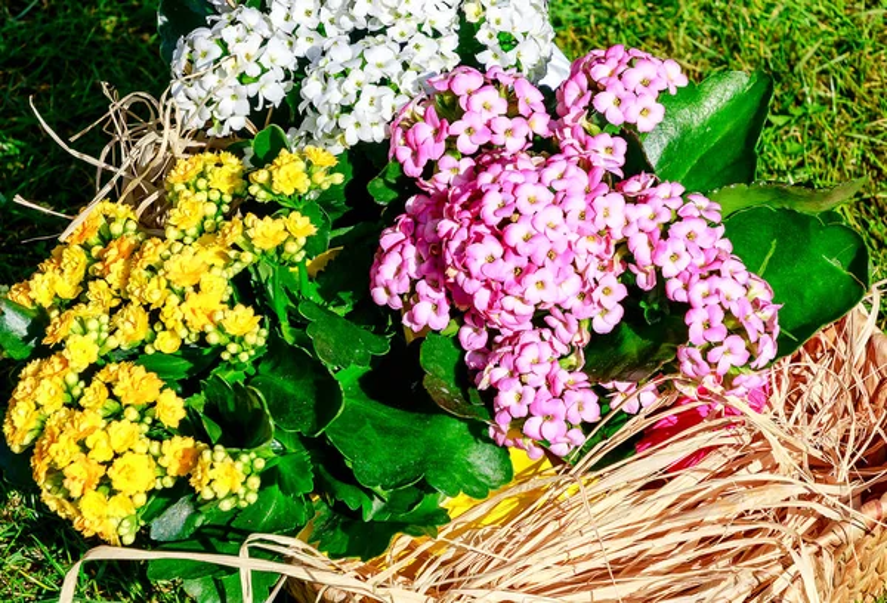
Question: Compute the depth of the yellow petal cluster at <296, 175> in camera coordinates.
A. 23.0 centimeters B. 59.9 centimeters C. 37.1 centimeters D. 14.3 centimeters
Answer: B

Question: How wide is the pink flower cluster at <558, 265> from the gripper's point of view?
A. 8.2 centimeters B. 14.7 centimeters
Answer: B

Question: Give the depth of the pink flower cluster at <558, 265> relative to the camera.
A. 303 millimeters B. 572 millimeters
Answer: B

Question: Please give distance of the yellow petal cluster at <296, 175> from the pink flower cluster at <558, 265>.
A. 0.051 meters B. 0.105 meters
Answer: B

